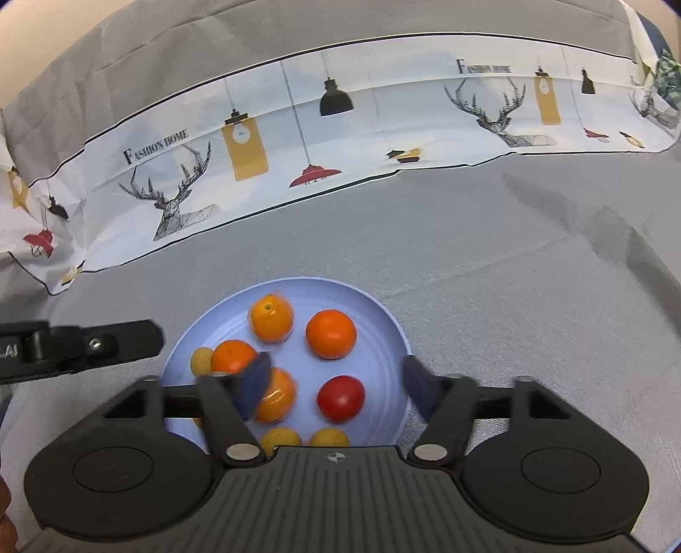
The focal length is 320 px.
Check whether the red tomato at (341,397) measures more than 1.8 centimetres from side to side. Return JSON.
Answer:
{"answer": true}
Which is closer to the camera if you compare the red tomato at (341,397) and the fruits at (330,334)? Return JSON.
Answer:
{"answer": "red tomato"}
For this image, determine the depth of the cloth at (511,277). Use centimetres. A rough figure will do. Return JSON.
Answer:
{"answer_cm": 26}
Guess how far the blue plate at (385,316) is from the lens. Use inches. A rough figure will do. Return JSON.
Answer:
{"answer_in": 9}
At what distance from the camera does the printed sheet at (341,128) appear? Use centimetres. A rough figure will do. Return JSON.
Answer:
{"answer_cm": 49}
